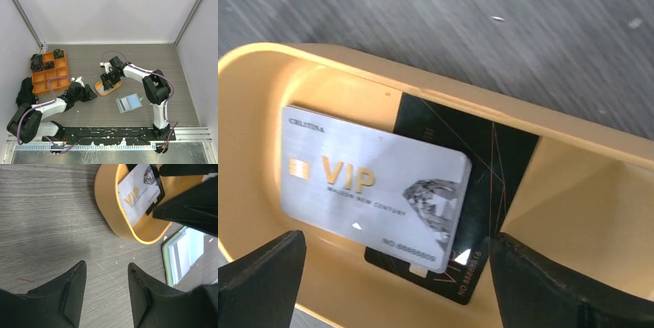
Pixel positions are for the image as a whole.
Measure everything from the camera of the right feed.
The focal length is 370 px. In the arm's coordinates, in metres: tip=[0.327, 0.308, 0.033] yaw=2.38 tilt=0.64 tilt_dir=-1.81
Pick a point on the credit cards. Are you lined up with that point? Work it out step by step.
Credit cards: pixel (373, 187)
Going straight down, the gripper lands at: (401, 232)
Error right in the picture ~ -0.012 m
Error up in the picture ~ 0.019 m
Picture right, in the arm's axes = (cos(yaw), sin(yaw)) = (cos(2.38), sin(2.38)) = (-0.724, 0.690)
Picture up, in the arm's axes = (-sin(yaw), cos(yaw)) = (-0.690, -0.724)
Move = error right * picture right + error up * picture up = -0.012 * (-0.724, 0.690) + 0.019 * (-0.690, -0.724) = (-0.004, -0.022) m
Target = tip + move = (0.327, 0.308) + (-0.004, -0.022) = (0.323, 0.286) m
Distance to move = sqrt((-0.004)**2 + (-0.022)**2) = 0.022 m
Lined up (within 0.02 m)? 0.022 >= 0.02, so no
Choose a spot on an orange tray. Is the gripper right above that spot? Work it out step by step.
Orange tray: pixel (242, 72)
Going straight down, the gripper lands at: (401, 232)
Error right in the picture ~ -0.054 m
Error up in the picture ~ 0.065 m
Picture right, in the arm's axes = (cos(yaw), sin(yaw)) = (cos(2.38), sin(2.38)) = (-0.724, 0.690)
Picture up, in the arm's axes = (-sin(yaw), cos(yaw)) = (-0.690, -0.724)
Move = error right * picture right + error up * picture up = -0.054 * (-0.724, 0.690) + 0.065 * (-0.690, -0.724) = (-0.006, -0.084) m
Target = tip + move = (0.327, 0.308) + (-0.006, -0.084) = (0.321, 0.224) m
Distance to move = sqrt((-0.006)**2 + (-0.084)**2) = 0.084 m
Lined up (within 0.02 m)? 0.084 >= 0.02, so no
